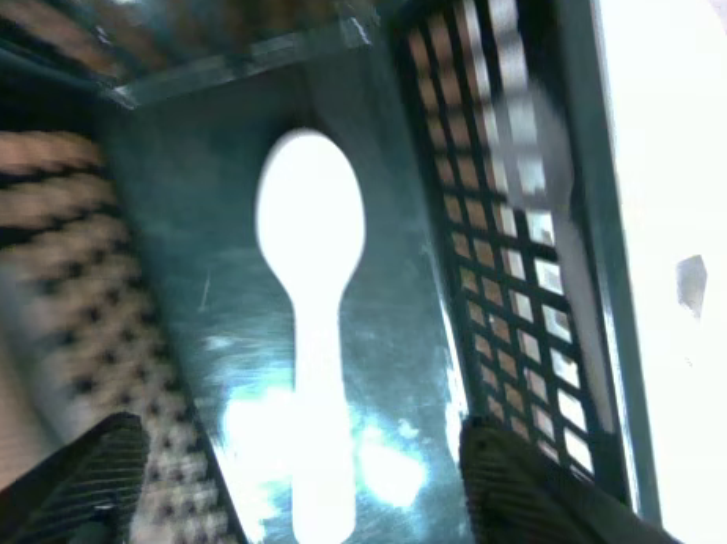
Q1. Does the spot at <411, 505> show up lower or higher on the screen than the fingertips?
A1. Lower.

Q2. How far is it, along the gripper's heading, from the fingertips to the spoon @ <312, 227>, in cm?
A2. 9.3 cm.

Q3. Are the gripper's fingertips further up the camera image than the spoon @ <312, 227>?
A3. No.

